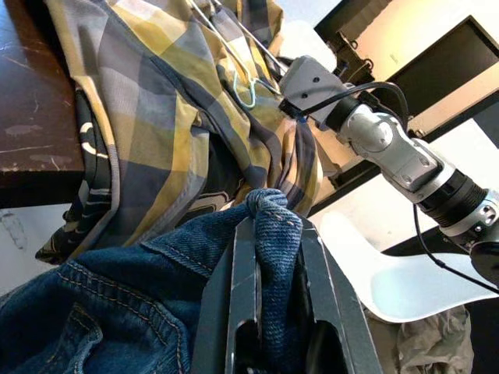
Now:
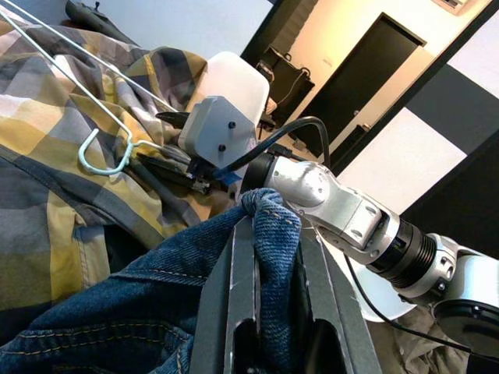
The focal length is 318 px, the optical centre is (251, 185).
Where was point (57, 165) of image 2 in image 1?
[182, 68]
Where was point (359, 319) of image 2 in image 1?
on the gripper
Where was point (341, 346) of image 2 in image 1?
on the gripper
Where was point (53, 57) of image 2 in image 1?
out of view
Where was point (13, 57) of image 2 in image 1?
out of view
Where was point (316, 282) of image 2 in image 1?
on the gripper
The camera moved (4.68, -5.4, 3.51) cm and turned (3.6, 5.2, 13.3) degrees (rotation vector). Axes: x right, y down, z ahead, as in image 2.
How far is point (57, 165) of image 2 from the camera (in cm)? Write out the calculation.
Match in image 1: (182, 68)
Lens distortion: small
With the camera's turn undone = (182, 68) rotated by (-3.6, -5.2, -13.3) degrees = (130, 109)
Disparity in x = 130 - 57 = 73 px
Pixels from centre = 130 - 251 = -121 px
Depth = (focal length * move right - pixels from centre * move ahead) / disparity = (318 * 4.68 - (-121) * 3.51) / 73 = (1488.24 - (-424.71)) / 73 = 1912.95 / 73 = 26.2 cm
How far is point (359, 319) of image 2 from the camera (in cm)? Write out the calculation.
Match in image 1: it moves with the camera, so can't triangulate
Depth: about 6.7 cm
